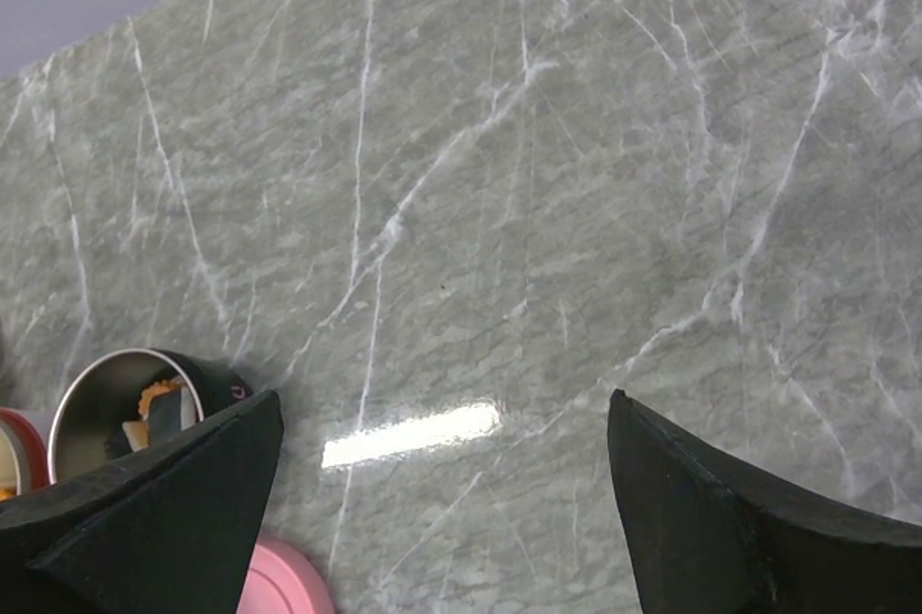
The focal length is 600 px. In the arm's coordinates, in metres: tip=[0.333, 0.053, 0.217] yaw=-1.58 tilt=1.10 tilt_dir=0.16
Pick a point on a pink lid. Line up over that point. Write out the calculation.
Pink lid: pixel (286, 613)
Where the gripper would land: (572, 434)
Offset right in the image ≈ -0.169 m
Offset up in the image ≈ -0.105 m
Image right, in the arm's axes = (cos(yaw), sin(yaw)) = (cos(-1.58), sin(-1.58)) = (-0.009, -1.000)
Image up, in the arm's axes = (-sin(yaw), cos(yaw)) = (1.000, -0.009)
Move = offset right × image right + offset up × image up = -0.169 × (-0.009, -1.000) + (-0.105) × (1.000, -0.009) = (-0.103, 0.170) m
Target = tip + move = (0.333, 0.053) + (-0.103, 0.170) = (0.230, 0.223) m
Length of the move = √((-0.103)² + 0.170²) = 0.199 m
Lined up before the move (within 0.02 m)? 0.199 ≥ 0.02, so no
